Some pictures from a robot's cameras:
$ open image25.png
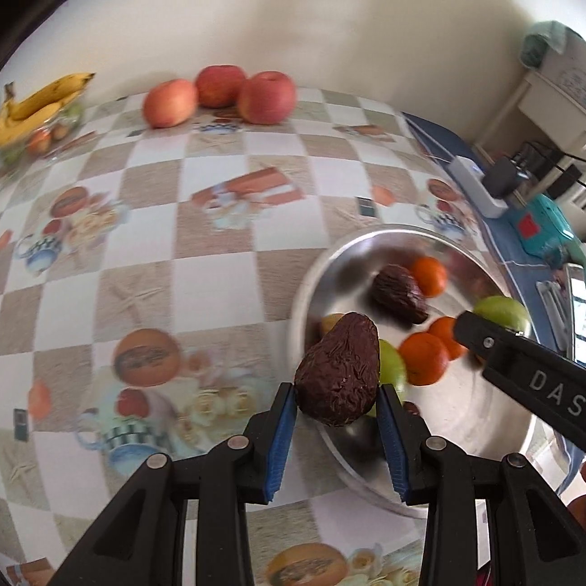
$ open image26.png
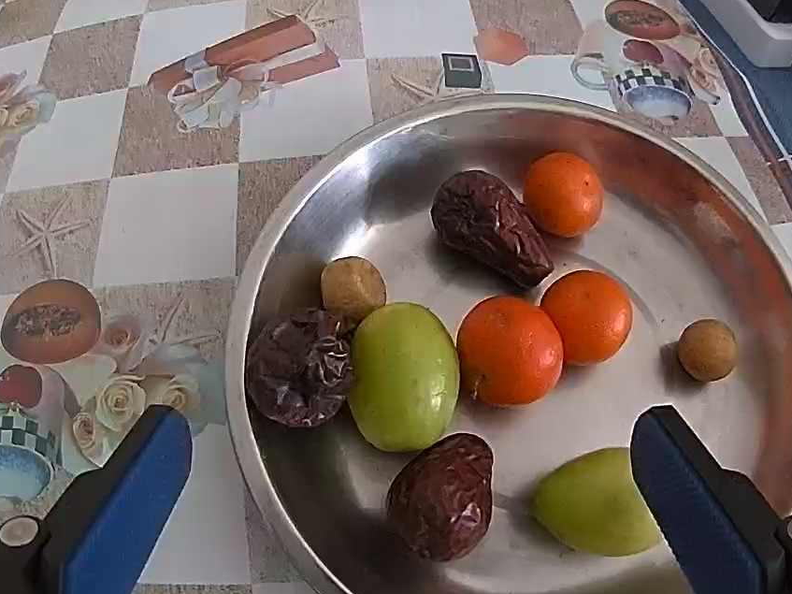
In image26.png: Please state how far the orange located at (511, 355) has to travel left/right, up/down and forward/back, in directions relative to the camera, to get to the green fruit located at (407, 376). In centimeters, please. 3.3 left, 0.5 down, 0.6 back
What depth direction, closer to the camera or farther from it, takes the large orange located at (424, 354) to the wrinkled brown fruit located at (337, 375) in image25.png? closer
